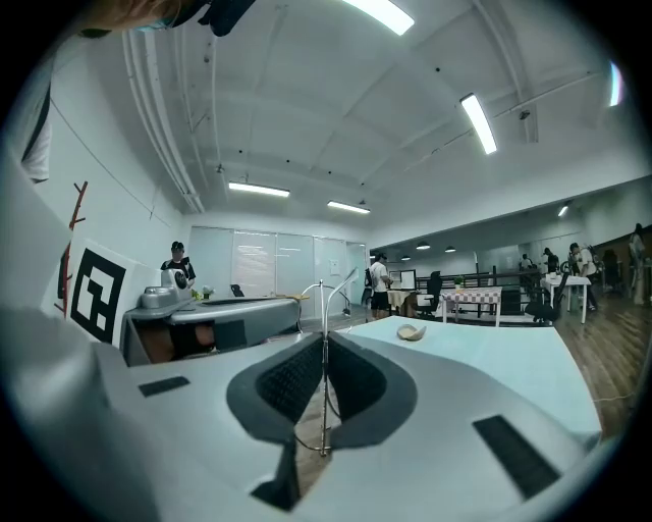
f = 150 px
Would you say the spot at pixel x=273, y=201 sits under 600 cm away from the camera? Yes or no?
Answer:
Yes.
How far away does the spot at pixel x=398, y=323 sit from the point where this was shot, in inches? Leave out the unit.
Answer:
40.6
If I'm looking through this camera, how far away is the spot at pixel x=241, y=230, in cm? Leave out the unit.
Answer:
341.1
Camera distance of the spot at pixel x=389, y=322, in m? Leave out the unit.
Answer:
1.078
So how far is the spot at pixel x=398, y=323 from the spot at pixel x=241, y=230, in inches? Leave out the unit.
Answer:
145.2
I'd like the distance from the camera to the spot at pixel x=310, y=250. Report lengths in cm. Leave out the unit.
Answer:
421.6
